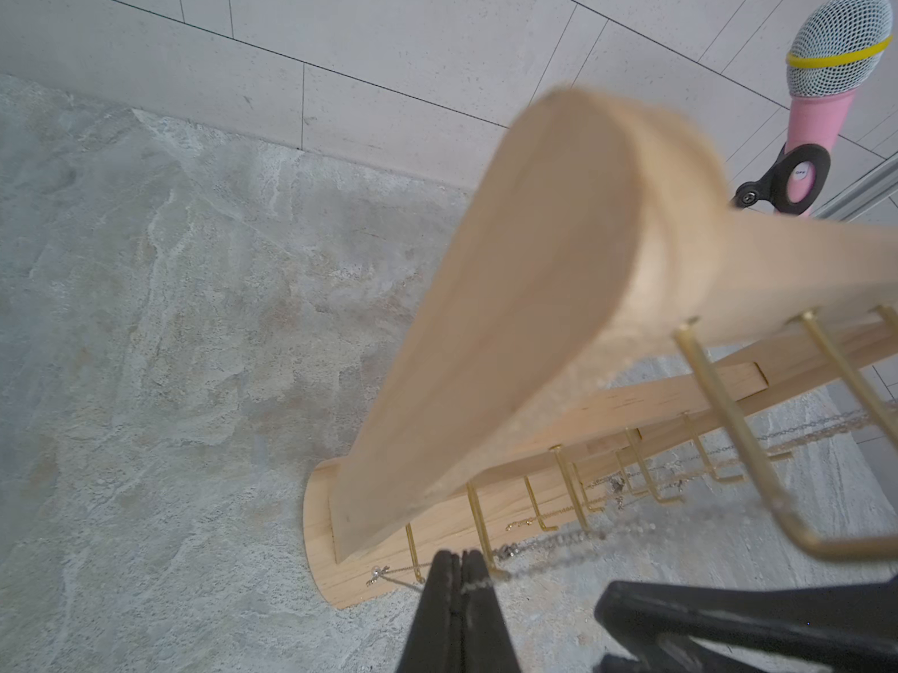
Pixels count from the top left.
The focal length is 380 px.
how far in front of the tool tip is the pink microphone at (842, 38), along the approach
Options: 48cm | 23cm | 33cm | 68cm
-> 23cm
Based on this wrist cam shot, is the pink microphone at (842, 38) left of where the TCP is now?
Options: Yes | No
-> No
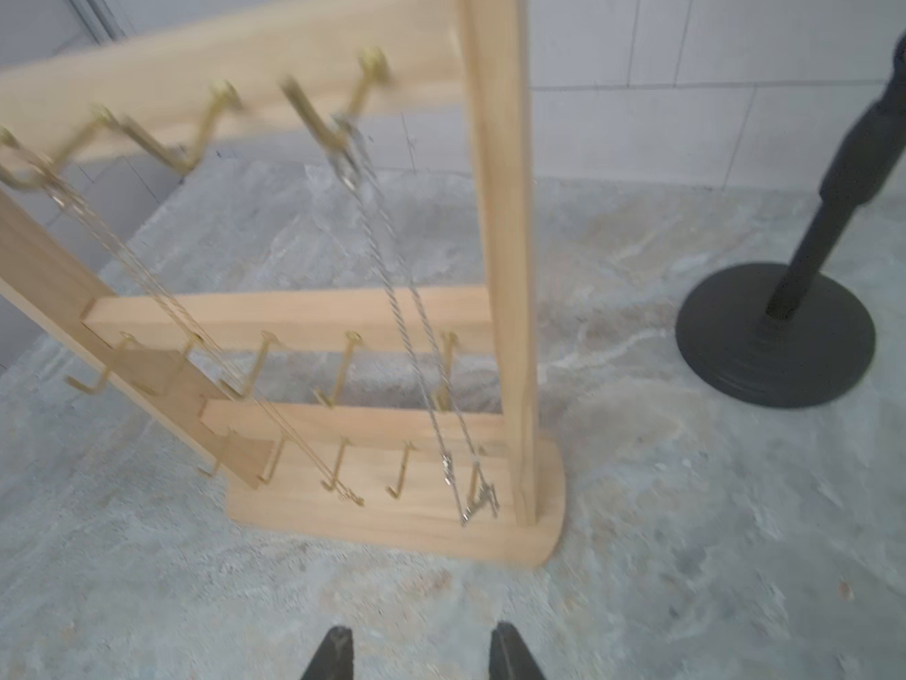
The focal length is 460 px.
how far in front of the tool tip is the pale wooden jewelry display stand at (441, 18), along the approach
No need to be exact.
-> 5cm
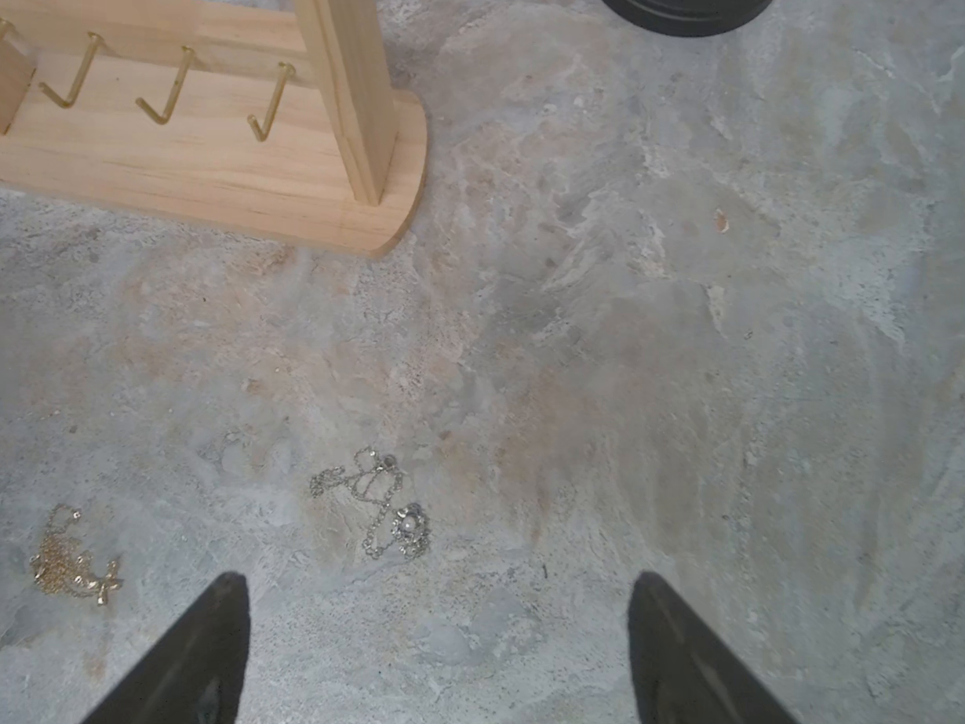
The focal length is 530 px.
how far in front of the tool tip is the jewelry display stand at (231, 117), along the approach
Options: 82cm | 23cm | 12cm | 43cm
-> 23cm
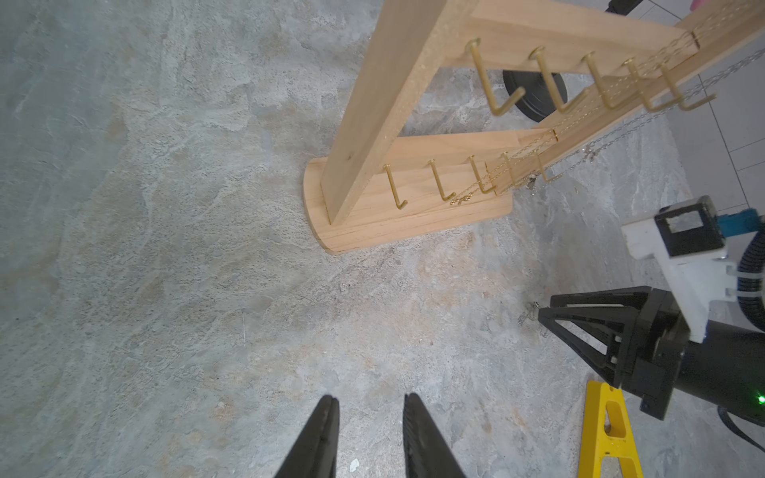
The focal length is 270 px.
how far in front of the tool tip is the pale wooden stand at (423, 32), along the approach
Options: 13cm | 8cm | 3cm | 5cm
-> 5cm
